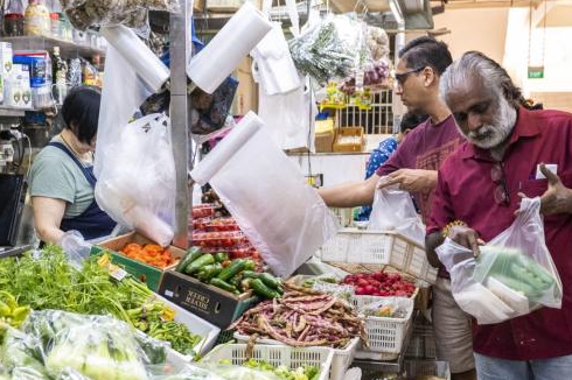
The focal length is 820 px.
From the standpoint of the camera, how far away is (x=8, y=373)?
1.92 meters

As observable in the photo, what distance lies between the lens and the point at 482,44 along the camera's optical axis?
2594cm

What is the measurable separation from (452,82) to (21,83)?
3470 mm

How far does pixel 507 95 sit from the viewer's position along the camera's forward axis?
3.10m

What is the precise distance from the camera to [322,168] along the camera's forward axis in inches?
334

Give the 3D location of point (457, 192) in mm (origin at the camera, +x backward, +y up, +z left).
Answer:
(-3303, -16, -675)

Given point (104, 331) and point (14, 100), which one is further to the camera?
point (14, 100)

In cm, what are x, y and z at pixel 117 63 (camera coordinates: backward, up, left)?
(-379, 58, 78)

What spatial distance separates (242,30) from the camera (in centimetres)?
351

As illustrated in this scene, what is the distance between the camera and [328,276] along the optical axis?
13.5 feet

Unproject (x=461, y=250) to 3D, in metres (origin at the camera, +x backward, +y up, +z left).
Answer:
(-3.03, -0.22, -0.64)

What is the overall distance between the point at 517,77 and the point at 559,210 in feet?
79.8

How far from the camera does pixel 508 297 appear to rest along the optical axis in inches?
111

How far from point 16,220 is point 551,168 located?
395cm

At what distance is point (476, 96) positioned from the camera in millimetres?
2999

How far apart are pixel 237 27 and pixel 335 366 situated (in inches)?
59.0

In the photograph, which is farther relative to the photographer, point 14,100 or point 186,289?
point 14,100

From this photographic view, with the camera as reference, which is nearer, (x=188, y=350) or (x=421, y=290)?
(x=188, y=350)

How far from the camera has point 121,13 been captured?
3.26m

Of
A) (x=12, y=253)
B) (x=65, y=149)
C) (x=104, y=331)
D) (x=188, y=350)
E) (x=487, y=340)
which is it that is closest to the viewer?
(x=104, y=331)

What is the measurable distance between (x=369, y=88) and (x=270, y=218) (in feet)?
13.2

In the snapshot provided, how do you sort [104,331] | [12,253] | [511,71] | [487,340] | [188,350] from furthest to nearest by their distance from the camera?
[511,71], [12,253], [487,340], [188,350], [104,331]

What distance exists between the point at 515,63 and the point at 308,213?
23666 mm
